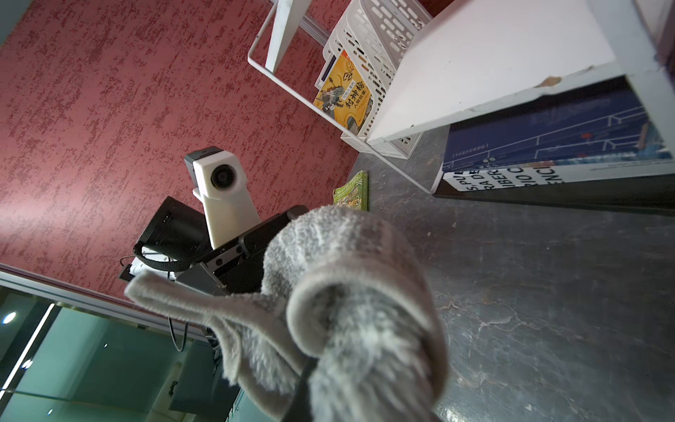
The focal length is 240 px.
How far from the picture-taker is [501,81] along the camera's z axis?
0.185 m

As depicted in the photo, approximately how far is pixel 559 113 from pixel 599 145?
0.156 feet

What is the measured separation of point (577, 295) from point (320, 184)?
73.9 cm

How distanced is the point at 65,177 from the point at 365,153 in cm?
85.2

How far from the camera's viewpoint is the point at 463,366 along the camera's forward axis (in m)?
0.283

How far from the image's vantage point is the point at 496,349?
0.263 m

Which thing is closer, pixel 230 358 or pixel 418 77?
pixel 230 358

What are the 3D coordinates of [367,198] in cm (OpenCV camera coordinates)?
(9.4, -2.2, 65.9)

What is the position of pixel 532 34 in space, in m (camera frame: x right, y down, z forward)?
(0.151, -0.122, 0.179)

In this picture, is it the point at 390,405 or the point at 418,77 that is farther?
the point at 418,77

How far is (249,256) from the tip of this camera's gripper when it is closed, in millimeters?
150

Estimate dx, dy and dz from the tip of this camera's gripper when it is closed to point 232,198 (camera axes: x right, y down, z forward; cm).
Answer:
(-9.2, -5.8, 11.8)

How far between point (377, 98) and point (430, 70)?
41.0 centimetres

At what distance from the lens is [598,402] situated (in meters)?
0.190

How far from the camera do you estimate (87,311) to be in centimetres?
64.6

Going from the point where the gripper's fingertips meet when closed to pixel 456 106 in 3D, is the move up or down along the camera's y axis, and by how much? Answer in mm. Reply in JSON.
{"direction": "up", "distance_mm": 137}

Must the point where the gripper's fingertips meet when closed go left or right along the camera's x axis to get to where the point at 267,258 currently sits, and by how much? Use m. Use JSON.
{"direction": "left", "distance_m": 0.026}

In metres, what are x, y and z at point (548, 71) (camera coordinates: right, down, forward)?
(0.141, -0.082, 0.155)

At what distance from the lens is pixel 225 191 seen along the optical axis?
0.207 metres

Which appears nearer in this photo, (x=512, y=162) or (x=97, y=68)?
(x=512, y=162)

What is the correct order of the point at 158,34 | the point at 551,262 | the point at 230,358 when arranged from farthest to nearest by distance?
1. the point at 158,34
2. the point at 551,262
3. the point at 230,358

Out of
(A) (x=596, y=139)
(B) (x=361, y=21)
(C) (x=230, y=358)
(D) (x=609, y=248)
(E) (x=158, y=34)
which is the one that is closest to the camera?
(C) (x=230, y=358)

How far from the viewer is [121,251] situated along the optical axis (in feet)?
2.234

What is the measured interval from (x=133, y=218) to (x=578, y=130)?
0.937m

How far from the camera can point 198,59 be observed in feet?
2.372

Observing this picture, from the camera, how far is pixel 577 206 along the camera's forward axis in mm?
254

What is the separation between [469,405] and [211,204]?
33.4 centimetres
